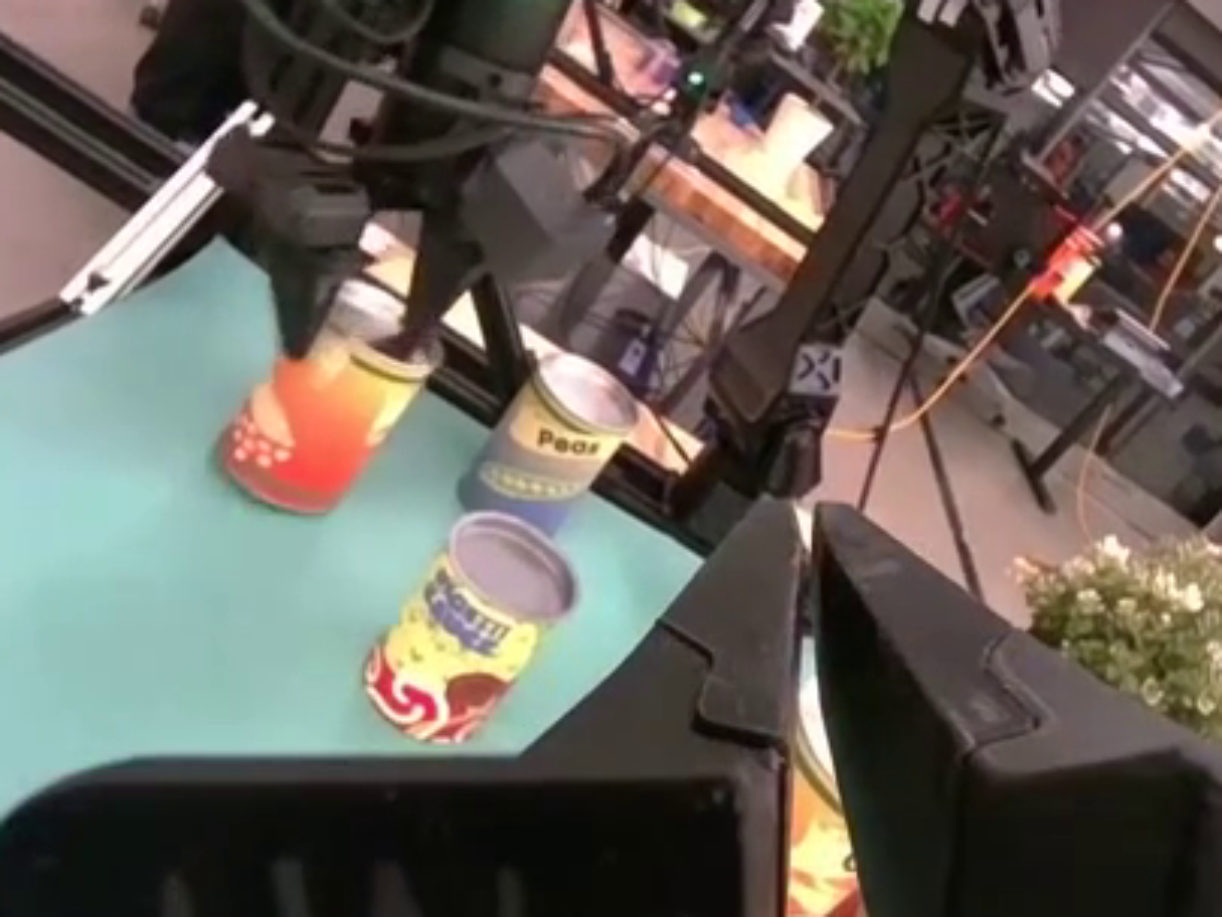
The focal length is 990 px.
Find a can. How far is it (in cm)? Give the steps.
Location: (490, 601)
Opposite edges: (393, 722), (538, 533)
Apparent size = sqrt((538 - 393)^2 + (722 - 533)^2) = 238 px
True size: about 10.0 cm
Distance from the camera = focal length * true size / apparent size = 990 * 10.0 / 238 = 41.6 cm
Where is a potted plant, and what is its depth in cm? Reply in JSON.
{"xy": [1154, 616], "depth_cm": 54.4}
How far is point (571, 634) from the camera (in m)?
0.543
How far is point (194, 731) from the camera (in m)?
0.368
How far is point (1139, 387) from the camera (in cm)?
403.6
